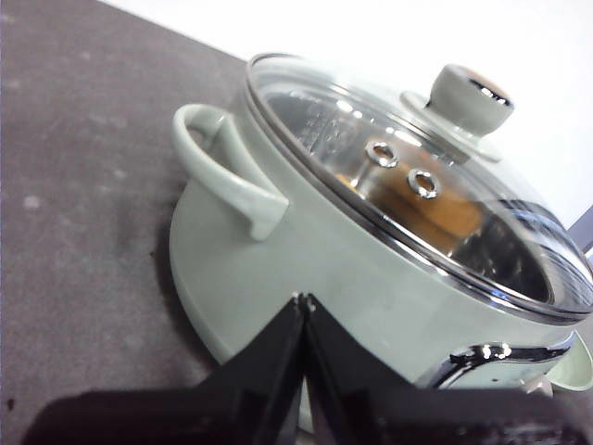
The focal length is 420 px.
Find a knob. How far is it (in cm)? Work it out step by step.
Location: (464, 97)
Endpoints: (435, 81), (504, 121)
Span in pixels = √((504 - 435)² + (121 - 81)²) = 80 px
Actual span ≈ 4.5 cm
Depth = focal length · actual span / span in pixels = 420 · 4.5 / 80 = 23.6 cm
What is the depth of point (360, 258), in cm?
16.9
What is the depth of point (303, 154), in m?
0.178
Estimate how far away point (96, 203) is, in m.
0.299
